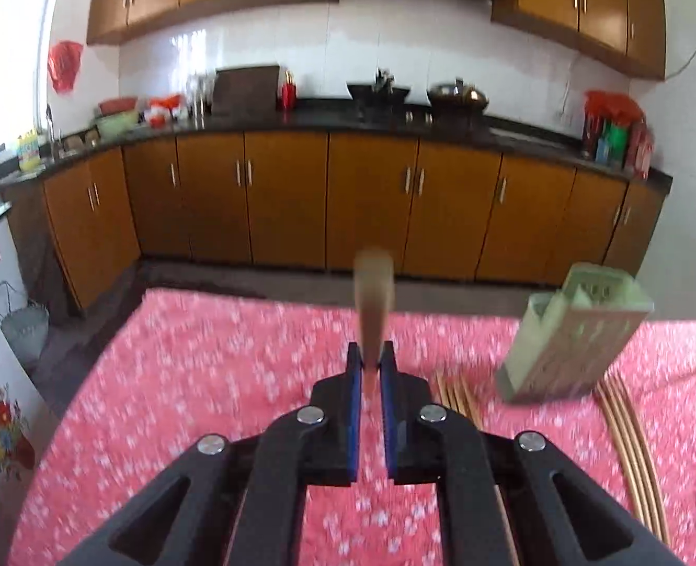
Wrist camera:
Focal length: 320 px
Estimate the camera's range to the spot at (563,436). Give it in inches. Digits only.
9.8
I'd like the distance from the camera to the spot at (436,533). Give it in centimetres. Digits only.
18.8
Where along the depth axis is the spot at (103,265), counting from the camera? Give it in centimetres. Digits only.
132.7
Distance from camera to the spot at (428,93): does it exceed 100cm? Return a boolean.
True
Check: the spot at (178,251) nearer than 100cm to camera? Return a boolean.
False
